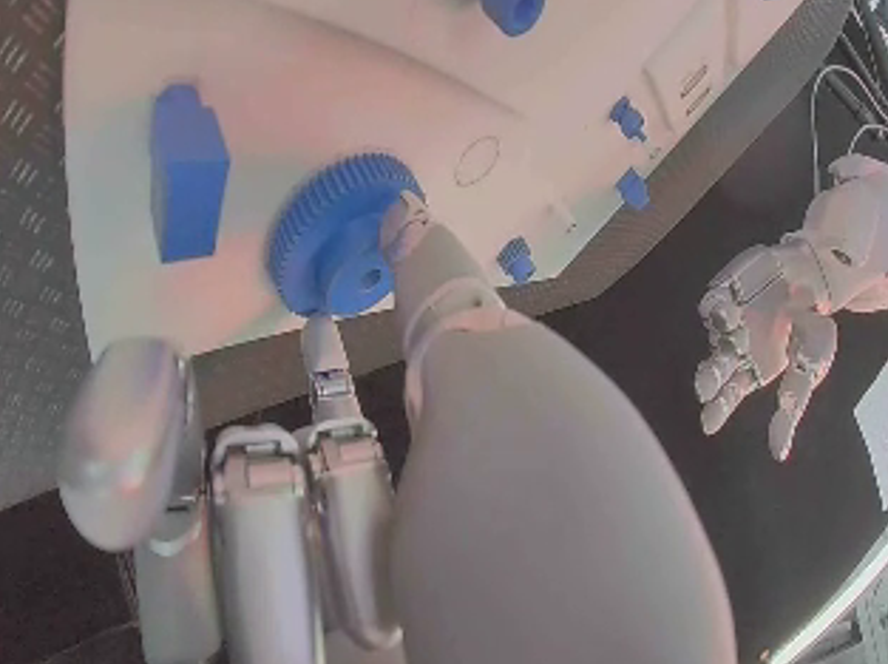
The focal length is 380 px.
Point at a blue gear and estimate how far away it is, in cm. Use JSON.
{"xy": [324, 256], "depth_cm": 11.7}
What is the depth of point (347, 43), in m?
0.079
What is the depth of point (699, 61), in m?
0.166
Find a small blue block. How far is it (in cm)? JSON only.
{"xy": [188, 146], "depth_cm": 5.6}
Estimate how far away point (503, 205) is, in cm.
19.7
